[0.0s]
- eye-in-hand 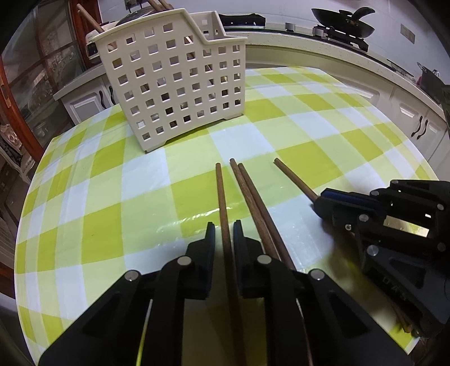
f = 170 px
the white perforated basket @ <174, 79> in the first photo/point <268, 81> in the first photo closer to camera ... the white perforated basket @ <174, 79> in the first photo
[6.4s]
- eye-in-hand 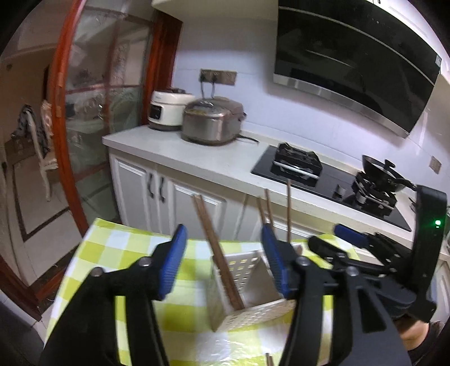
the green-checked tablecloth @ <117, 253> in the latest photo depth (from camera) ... 32.2 centimetres
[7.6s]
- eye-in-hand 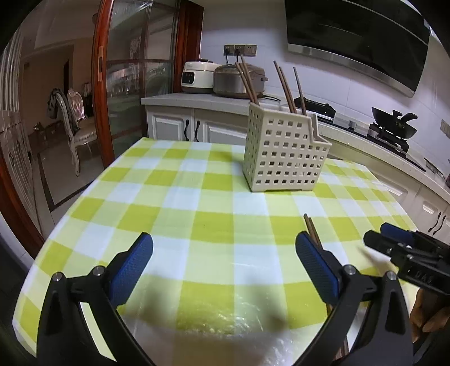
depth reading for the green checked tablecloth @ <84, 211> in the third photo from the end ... 15.0 centimetres
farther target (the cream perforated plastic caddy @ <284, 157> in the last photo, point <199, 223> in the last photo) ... the cream perforated plastic caddy @ <284, 157> in the last photo
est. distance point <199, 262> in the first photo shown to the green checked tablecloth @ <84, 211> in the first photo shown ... 16.3 centimetres
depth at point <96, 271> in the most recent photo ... 6.1 centimetres
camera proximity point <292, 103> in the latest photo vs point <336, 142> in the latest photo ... point <292, 103> in the latest photo
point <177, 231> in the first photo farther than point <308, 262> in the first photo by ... 2.4 centimetres
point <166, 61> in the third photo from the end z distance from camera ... 12.4 centimetres
